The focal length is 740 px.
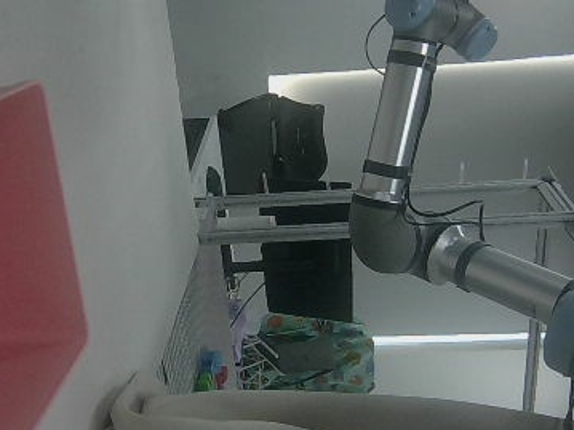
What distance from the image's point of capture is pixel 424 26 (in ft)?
3.917

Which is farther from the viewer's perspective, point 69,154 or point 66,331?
point 69,154

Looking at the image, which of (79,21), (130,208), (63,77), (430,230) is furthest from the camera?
(430,230)

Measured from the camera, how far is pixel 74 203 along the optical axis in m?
0.941

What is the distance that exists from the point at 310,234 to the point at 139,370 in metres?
0.677

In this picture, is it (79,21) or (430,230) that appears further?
(430,230)

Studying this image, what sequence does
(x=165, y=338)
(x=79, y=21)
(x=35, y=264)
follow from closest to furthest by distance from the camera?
(x=35, y=264) → (x=79, y=21) → (x=165, y=338)

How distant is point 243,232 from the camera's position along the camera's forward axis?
1.772 m

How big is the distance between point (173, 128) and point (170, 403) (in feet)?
2.337

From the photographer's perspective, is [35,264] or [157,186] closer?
[35,264]

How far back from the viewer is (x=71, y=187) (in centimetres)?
93.1

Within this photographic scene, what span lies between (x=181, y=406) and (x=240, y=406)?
84 mm

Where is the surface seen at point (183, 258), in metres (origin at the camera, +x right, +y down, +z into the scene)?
(-0.227, 0.094, 1.598)

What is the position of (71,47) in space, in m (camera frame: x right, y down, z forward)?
(-0.282, -0.219, 0.964)

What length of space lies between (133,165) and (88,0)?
28.9cm

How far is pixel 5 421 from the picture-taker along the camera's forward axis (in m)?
0.538

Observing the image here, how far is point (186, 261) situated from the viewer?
1.636 m

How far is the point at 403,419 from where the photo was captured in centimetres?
103.2

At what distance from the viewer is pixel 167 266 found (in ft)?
4.714

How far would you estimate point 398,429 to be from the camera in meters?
1.027

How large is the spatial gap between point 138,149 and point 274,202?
80.1 centimetres

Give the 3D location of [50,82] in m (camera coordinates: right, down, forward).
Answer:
(-0.284, -0.159, 0.885)

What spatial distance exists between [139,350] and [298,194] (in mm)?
900
